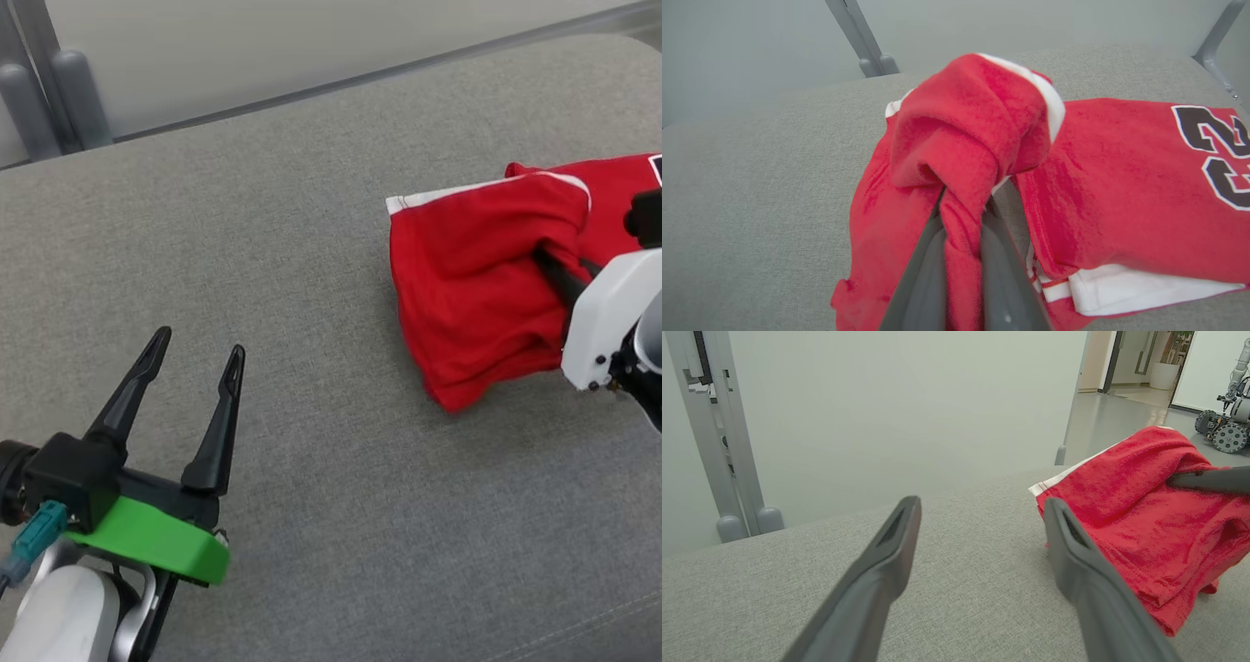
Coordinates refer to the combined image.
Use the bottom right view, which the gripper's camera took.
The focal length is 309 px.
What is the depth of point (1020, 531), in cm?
36.5
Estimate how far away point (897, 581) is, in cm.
8.1
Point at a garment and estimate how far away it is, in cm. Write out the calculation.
Position in the image: (1155, 526)
Edge pixels: (1102, 452), (1226, 569)
Apparent size = sqrt((1226 - 1102)**2 + (569 - 452)**2) = 170 px
Physical size ~ 13.6 cm
Distance = focal length * physical size / apparent size = 309 * 13.6 / 170 = 24.7 cm
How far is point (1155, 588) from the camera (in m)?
0.225
